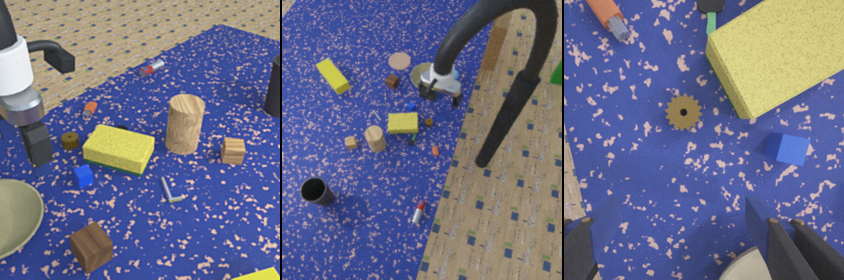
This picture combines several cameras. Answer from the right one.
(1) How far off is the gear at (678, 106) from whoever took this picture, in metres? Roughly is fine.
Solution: 0.13 metres.
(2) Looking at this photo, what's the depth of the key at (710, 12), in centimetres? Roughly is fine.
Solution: 14 centimetres.
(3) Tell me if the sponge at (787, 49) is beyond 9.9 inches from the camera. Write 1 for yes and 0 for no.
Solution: 0
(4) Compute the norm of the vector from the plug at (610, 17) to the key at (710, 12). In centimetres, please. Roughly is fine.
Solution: 8 centimetres.
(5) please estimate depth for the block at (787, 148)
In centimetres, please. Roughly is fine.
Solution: 14 centimetres.
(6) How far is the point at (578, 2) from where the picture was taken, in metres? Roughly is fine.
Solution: 0.14 metres.
